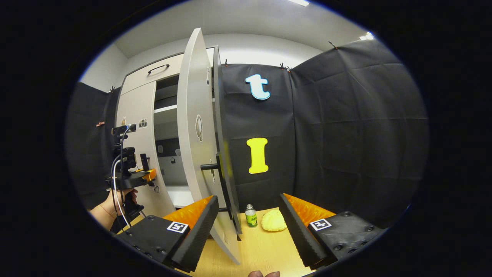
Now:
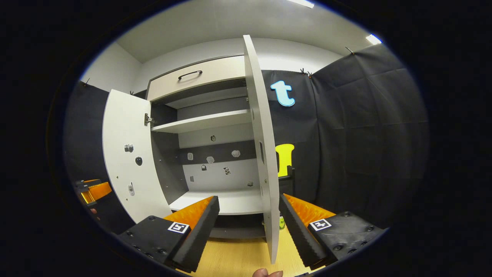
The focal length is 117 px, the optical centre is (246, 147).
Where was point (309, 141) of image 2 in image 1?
[284, 135]
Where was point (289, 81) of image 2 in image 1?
[266, 75]
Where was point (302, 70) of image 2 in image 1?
[281, 64]
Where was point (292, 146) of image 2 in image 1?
[265, 140]
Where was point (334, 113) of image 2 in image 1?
[313, 107]
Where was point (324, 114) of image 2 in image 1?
[302, 108]
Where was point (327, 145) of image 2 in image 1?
[304, 140]
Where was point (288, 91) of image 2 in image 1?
[264, 85]
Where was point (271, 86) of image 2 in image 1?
[245, 79]
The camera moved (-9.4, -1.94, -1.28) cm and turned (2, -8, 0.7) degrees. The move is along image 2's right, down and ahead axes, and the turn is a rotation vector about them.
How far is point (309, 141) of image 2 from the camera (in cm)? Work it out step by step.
Match in image 1: (284, 135)
Lens distortion: too large to triangulate
Depth ≈ 79.2 cm
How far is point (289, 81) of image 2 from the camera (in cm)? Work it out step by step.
Match in image 1: (266, 75)
Lens distortion: too large to triangulate
Depth ≈ 72.1 cm
